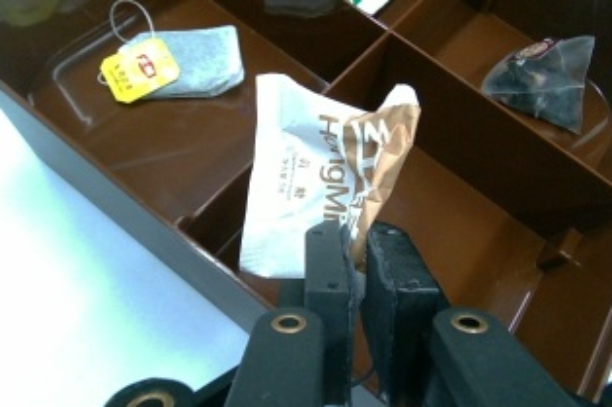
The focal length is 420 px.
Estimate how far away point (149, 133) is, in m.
0.193
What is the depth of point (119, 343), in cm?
16.1
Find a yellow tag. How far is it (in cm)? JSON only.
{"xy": [137, 73], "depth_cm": 19.6}
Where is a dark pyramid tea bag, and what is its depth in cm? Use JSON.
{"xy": [546, 78], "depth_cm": 22.1}
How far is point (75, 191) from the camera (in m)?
0.180
